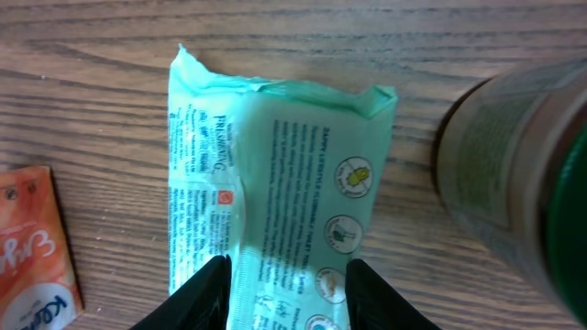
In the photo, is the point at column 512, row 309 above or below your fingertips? Below.
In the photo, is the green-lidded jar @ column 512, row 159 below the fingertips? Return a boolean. False.
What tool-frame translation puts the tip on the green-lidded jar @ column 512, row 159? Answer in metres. Right: 0.050 m, then up: 0.044 m, then back: 0.011 m.
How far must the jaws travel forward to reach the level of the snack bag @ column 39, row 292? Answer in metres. About 0.018 m.
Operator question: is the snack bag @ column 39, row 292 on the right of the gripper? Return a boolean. False
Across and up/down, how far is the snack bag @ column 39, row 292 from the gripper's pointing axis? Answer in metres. Left: 0.106 m, then down: 0.031 m.
